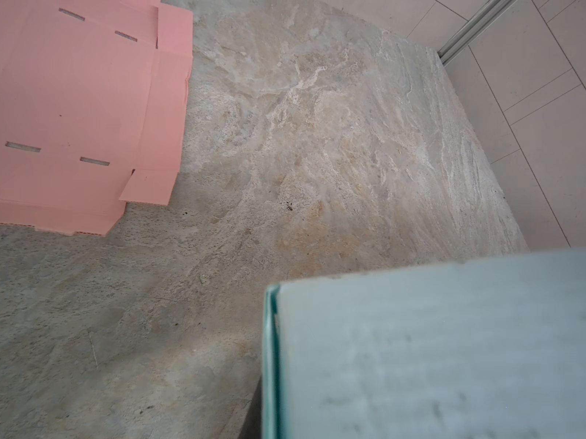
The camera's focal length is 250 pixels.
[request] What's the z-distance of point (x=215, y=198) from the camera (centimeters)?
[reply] 24.6 cm
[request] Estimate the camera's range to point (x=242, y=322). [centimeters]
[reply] 21.7 cm
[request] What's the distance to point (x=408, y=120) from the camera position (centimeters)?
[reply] 49.9 cm
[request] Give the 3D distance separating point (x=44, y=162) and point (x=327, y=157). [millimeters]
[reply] 293 mm
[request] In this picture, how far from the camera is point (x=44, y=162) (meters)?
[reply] 0.185 m
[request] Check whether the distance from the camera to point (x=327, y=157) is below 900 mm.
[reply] yes
